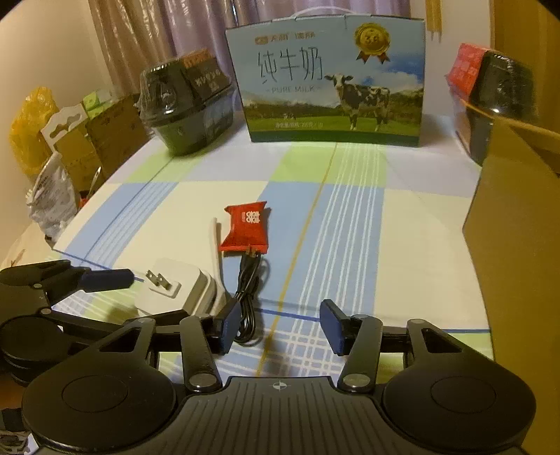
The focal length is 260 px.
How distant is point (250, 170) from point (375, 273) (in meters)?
0.225

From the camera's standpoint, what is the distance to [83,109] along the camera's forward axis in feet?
3.283

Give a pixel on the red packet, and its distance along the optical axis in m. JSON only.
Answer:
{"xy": [247, 229], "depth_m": 0.254}

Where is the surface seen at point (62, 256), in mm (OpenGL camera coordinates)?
(-342, -21, -309)

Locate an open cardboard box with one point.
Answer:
[518, 245]

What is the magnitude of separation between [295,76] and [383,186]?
0.195 meters

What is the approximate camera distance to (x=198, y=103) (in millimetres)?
366

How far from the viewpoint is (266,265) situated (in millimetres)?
241

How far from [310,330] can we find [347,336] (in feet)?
0.334

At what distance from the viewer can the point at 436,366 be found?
0.184ft

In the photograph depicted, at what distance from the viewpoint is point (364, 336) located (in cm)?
8.1

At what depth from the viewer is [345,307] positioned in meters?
0.199

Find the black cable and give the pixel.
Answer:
(247,301)

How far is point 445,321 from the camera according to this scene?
171 mm

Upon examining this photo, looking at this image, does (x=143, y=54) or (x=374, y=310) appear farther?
(x=143, y=54)

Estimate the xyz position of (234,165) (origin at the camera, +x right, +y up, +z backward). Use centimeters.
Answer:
(-6.6, 11.5, -37.4)

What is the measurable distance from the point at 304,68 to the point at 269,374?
35.9 centimetres

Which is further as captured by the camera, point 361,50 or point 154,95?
point 154,95

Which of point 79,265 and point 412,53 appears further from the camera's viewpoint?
point 79,265

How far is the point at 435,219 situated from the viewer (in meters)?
0.242
